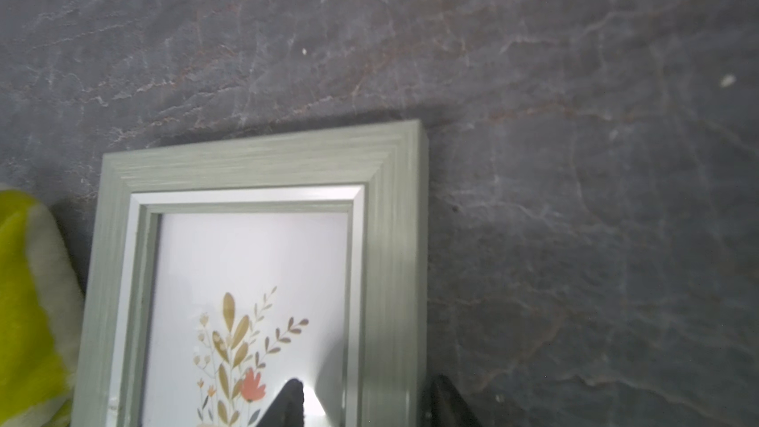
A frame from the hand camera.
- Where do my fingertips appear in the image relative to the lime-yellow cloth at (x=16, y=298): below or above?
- below
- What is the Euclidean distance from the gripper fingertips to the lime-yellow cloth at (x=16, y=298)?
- 162 mm
